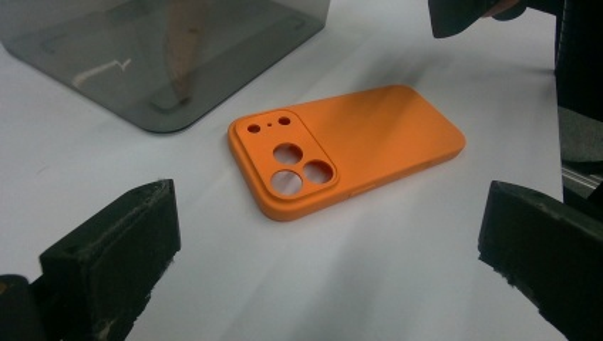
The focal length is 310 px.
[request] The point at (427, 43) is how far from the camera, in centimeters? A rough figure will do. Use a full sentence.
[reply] The point at (427, 43) lies at roughly 33 cm from the camera.
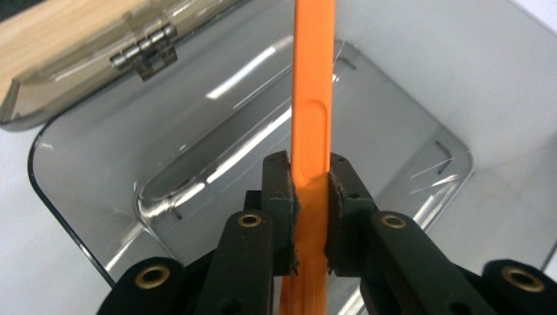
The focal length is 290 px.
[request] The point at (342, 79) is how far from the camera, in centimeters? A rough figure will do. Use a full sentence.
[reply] The point at (342, 79) lies at roughly 24 cm from the camera.
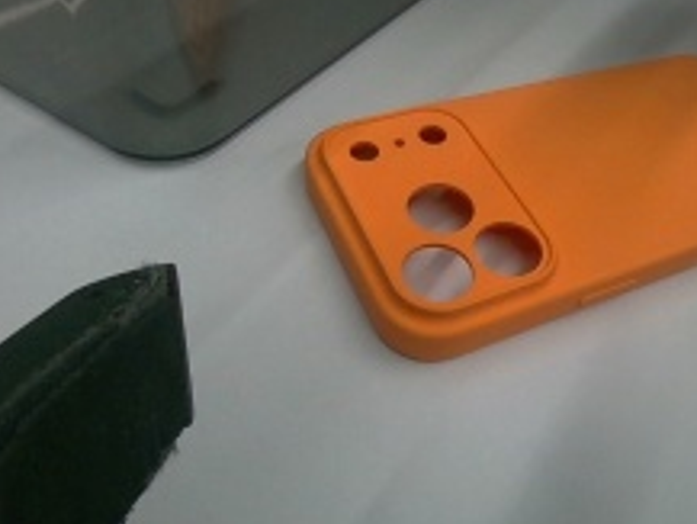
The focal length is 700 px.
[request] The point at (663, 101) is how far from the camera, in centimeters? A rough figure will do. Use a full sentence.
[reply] The point at (663, 101) lies at roughly 21 cm from the camera.
